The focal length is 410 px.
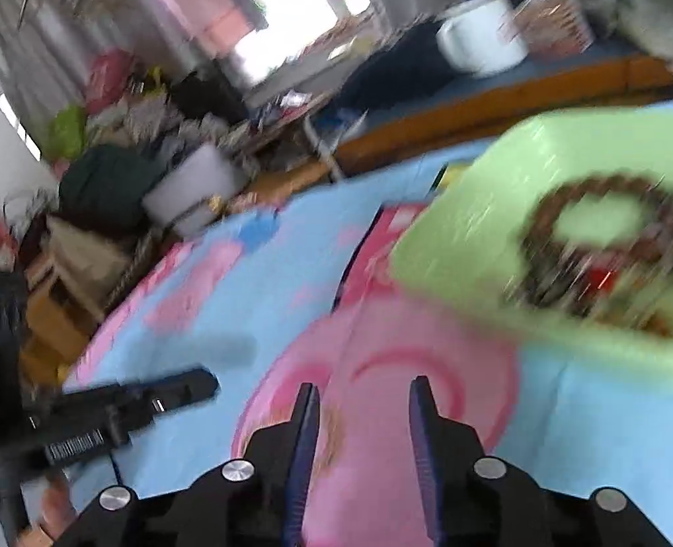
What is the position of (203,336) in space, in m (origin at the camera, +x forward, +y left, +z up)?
(0.380, 0.131, -0.060)

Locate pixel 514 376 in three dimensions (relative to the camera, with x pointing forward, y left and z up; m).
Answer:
(0.169, -0.081, -0.046)

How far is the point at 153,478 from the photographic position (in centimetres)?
25.5

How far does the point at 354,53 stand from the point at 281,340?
3.829 ft

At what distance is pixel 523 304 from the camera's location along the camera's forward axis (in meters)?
0.190

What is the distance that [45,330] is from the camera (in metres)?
1.274

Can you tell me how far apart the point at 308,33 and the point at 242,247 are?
5.839 ft

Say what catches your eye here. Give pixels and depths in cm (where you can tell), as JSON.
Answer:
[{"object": "white mug", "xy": [481, 35], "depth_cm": 37.0}, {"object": "light green tray", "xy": [490, 293]}]

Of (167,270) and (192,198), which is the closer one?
(167,270)

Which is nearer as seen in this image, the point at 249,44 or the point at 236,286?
the point at 236,286

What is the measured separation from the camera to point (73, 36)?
1901 millimetres

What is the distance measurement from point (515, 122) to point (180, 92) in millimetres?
2286

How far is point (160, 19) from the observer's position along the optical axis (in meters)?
1.867

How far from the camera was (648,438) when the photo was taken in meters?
0.108

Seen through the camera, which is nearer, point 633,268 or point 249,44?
point 633,268

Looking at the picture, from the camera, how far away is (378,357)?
0.753ft

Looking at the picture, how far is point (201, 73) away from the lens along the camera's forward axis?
200.4 cm

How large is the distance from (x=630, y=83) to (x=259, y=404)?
426 millimetres
